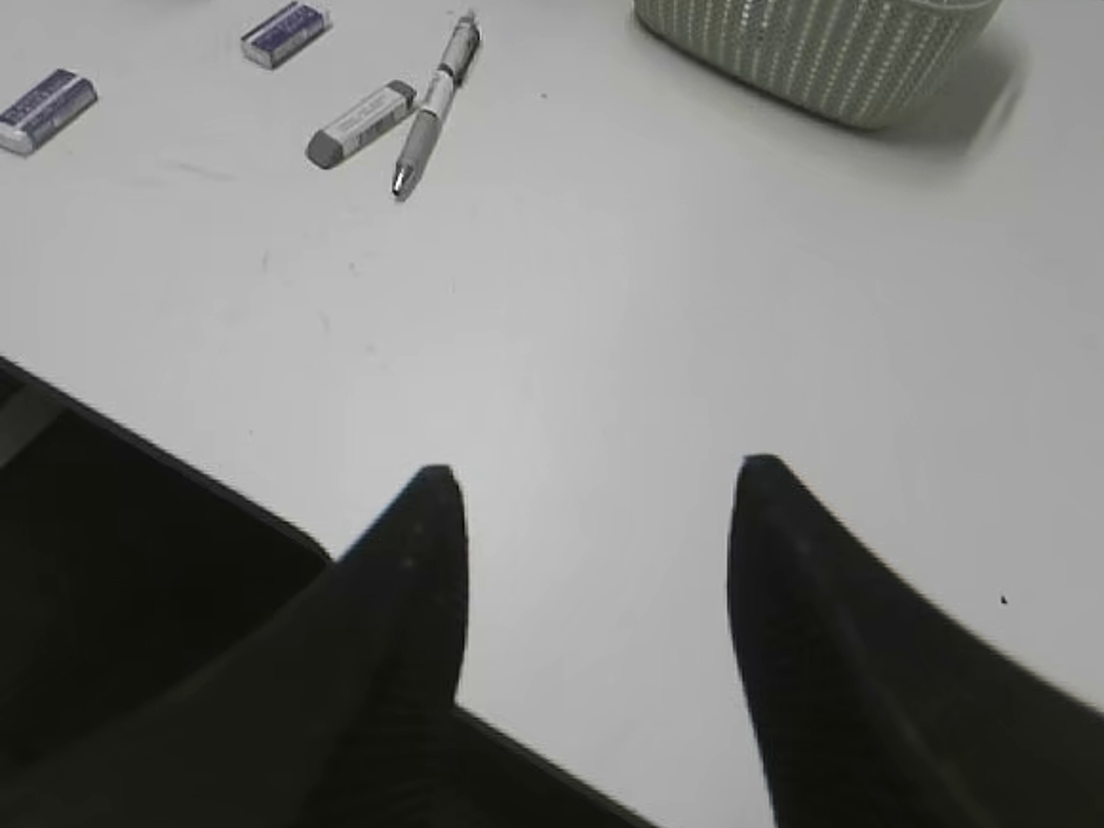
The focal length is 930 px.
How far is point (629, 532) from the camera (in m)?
0.356
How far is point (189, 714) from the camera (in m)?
0.069
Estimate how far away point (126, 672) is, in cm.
99.1
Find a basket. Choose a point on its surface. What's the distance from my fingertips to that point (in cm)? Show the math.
Where the fingertips would meet: pixel (604, 536), depth ≈ 12.1 cm
Basket: pixel (840, 14), depth ≈ 45.1 cm
Forward = object depth − fingertip depth = 45.1 − 12.1 = 33.0 cm
Right of the fingertips ≈ 11.0 cm
Down from the fingertips ≈ -18.2 cm
Total distance = √(forward² + right² + down²) = √(33.0² + 11.0² + (-18.2)²) = 39.3 cm
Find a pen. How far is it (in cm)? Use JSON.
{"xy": [436, 103], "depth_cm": 47.9}
